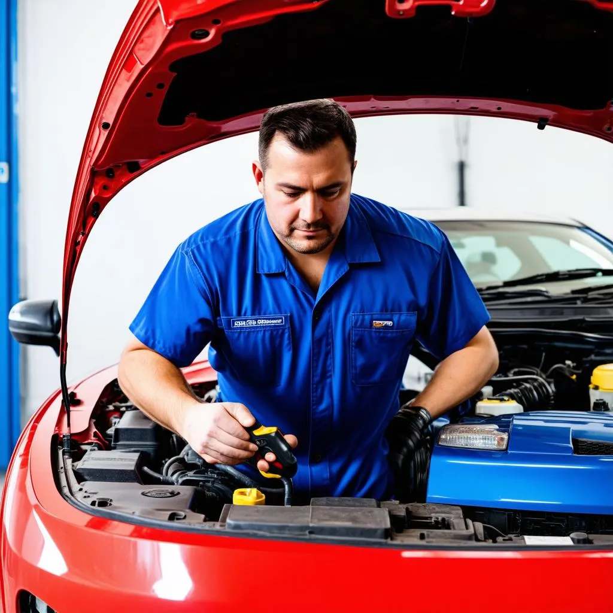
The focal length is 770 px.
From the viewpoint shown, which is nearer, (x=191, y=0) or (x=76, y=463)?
(x=191, y=0)

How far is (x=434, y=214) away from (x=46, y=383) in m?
2.85

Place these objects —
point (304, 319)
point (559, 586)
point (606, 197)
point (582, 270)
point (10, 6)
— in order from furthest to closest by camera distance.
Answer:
point (606, 197) → point (10, 6) → point (582, 270) → point (304, 319) → point (559, 586)

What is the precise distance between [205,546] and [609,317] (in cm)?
191

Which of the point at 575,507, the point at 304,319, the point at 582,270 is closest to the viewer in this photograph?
the point at 575,507

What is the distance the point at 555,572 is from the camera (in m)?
1.16

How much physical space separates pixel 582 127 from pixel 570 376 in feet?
3.14

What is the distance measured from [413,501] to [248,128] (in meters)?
0.92

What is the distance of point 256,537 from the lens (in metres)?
1.24

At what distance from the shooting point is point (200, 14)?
1.16m

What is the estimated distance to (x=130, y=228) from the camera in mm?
4922

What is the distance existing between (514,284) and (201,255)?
1.43 m

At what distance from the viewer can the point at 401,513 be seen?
1361 mm

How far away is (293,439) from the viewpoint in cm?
146

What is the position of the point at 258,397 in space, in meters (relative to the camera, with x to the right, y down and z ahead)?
(-0.11, 0.21, 1.82)

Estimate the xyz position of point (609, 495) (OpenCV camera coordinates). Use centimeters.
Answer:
(56, 35, 141)

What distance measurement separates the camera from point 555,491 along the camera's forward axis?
4.71 feet

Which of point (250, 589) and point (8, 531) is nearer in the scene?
point (250, 589)

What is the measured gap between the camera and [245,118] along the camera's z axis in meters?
1.64

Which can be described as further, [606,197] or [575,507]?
[606,197]

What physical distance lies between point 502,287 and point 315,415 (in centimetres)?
128

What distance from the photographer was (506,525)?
1.47 m

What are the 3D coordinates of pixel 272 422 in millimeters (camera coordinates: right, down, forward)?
(-80, 276, 1832)
